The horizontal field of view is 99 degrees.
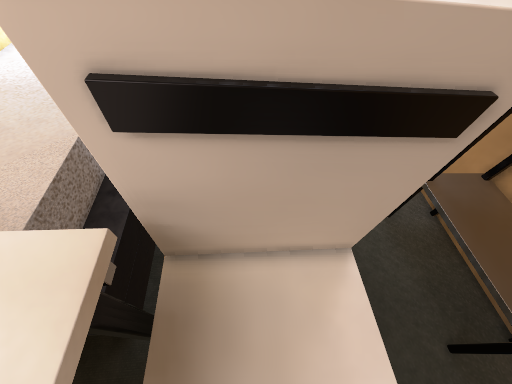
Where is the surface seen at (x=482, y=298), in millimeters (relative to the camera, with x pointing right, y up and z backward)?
(1022, -481, -990)

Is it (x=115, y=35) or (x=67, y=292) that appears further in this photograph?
(x=67, y=292)

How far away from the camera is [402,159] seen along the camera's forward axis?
0.281m

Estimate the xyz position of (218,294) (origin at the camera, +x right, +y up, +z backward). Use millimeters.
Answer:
(-77, -211, -451)

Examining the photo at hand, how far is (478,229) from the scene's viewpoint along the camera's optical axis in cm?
81.4

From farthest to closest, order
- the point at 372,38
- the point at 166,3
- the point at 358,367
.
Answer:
the point at 358,367, the point at 372,38, the point at 166,3

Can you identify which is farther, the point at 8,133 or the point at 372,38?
the point at 8,133

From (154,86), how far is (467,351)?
1.229 metres

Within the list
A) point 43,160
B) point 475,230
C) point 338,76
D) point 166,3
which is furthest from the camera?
point 475,230

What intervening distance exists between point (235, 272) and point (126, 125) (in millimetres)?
374

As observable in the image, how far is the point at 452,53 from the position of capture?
178 millimetres

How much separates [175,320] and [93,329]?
13.2 centimetres

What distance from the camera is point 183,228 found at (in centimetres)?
38.8

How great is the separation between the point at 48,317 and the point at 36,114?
769 millimetres

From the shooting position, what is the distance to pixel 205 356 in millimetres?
390

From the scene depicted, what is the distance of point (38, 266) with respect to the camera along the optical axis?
25.2 centimetres

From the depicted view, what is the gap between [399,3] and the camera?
5.86 inches

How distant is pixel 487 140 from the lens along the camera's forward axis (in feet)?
3.244

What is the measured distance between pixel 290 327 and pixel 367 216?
260 millimetres

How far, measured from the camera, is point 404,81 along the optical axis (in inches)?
7.68

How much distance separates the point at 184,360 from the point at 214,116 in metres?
0.418

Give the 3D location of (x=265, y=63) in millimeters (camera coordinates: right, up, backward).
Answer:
(8, 102, -174)

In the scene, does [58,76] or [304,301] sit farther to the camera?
[304,301]
